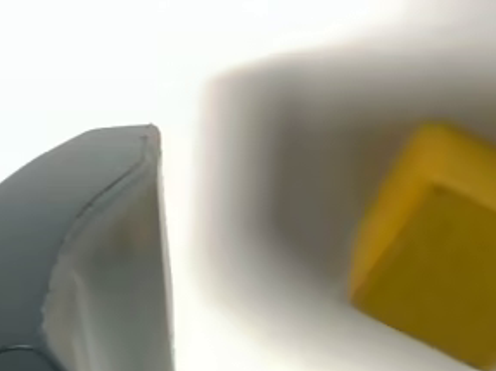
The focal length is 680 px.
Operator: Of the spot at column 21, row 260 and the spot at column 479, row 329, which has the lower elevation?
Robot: It's the spot at column 479, row 329.
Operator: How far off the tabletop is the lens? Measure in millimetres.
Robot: The camera is at 183 mm.
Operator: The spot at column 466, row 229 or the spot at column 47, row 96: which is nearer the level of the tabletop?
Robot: It's the spot at column 47, row 96.
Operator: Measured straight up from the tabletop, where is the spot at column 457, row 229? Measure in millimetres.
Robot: Its height is 42 mm.
